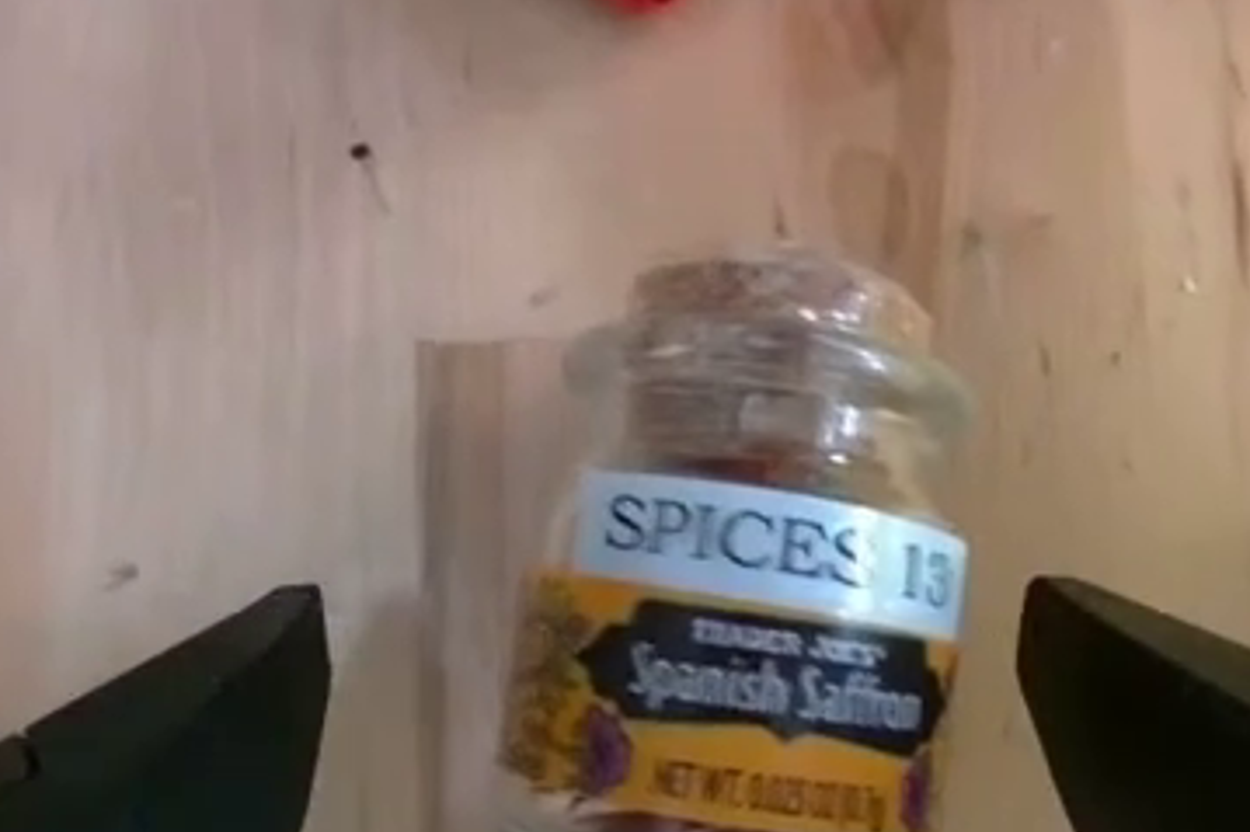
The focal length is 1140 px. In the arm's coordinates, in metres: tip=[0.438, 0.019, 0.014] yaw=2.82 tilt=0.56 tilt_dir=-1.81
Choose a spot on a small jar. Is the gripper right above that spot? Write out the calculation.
Small jar: pixel (746, 593)
Spot straight below the gripper: (702, 644)
Error right in the image ≈ 0.003 m
Error up in the image ≈ 0.004 m
Image right, in the arm's axes = (cos(yaw), sin(yaw)) = (cos(2.82), sin(2.82)) = (-0.949, 0.316)
Image up, in the arm's axes = (-sin(yaw), cos(yaw)) = (-0.316, -0.949)
Move = error right * image right + error up * image up = 0.003 * (-0.949, 0.316) + 0.004 * (-0.316, -0.949) = (-0.004, -0.003) m
Target = tip + move = (0.438, 0.019) + (-0.004, -0.003) = (0.434, 0.016) m
Length of the move = sqrt((-0.004)^2 + (-0.003)^2) = 0.005 m
Lined up (within 0.02 m)? 0.005 < 0.02, so yes
